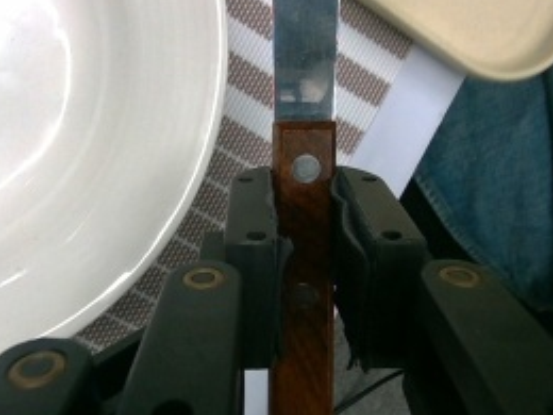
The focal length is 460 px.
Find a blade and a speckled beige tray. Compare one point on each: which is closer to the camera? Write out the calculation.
Blade: at (311, 81), depth ≈ 10.0 cm
Speckled beige tray: at (496, 20), depth ≈ 19.1 cm
Compare the depths: 10.0 < 19.1
Answer: blade
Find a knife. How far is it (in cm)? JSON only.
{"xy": [303, 296], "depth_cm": 10.2}
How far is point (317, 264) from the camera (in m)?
0.10
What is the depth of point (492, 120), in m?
0.29
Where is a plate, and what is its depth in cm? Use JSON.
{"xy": [20, 92], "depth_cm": 16.0}
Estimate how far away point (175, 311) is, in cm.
6.8
